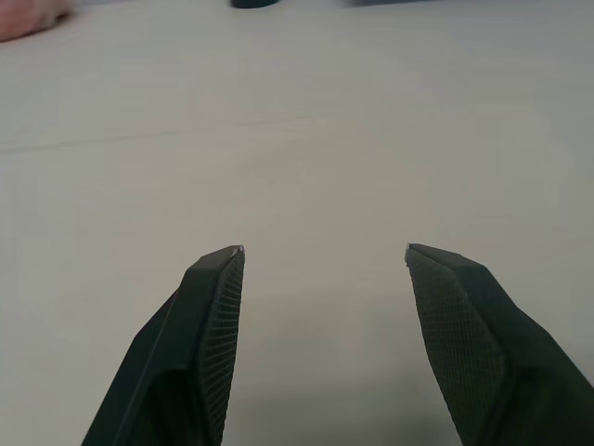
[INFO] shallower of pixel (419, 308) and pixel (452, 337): pixel (452, 337)
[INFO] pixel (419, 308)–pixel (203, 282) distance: 6 cm
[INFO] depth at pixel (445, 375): 8 cm
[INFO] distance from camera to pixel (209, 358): 7 cm
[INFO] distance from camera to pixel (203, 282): 7 cm
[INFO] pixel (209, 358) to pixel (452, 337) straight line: 5 cm
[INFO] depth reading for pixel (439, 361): 8 cm
